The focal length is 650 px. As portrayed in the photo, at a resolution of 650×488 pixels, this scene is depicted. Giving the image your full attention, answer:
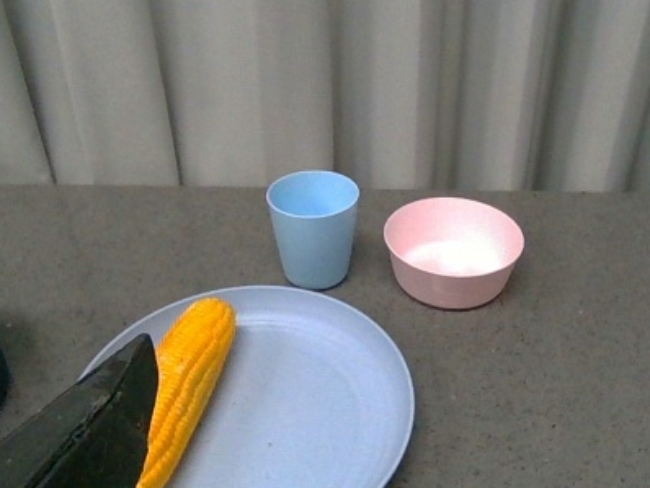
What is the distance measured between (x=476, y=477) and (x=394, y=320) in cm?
15.5

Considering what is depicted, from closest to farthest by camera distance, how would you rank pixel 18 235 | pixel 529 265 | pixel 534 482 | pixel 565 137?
pixel 534 482 < pixel 529 265 < pixel 18 235 < pixel 565 137

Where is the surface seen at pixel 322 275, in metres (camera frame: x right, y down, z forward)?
(-0.002, 0.026, 0.559)

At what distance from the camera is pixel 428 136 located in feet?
2.278

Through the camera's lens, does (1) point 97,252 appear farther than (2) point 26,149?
No

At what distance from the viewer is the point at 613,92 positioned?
0.646 metres

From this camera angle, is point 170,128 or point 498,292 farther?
point 170,128

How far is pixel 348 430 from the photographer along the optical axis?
0.435 m

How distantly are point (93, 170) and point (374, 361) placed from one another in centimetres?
41.3

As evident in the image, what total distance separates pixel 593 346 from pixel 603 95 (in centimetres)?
29.1

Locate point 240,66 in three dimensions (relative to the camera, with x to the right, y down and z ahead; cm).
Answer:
(-8.3, -17.8, 64.4)

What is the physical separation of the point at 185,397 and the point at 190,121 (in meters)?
0.365

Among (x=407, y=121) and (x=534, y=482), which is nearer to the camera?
(x=534, y=482)

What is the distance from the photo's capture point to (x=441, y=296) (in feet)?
1.737

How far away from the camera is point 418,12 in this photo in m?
0.604

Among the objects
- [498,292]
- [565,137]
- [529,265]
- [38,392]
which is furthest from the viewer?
[565,137]

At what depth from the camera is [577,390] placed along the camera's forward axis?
0.463 metres

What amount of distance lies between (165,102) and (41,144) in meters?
0.158

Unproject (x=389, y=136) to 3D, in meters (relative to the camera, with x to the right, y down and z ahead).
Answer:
(0.070, -0.116, 0.693)

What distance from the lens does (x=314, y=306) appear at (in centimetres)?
51.4

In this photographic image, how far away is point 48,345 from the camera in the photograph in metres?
0.523

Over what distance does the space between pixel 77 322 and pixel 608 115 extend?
54.9 cm

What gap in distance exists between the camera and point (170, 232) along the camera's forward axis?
2.144ft
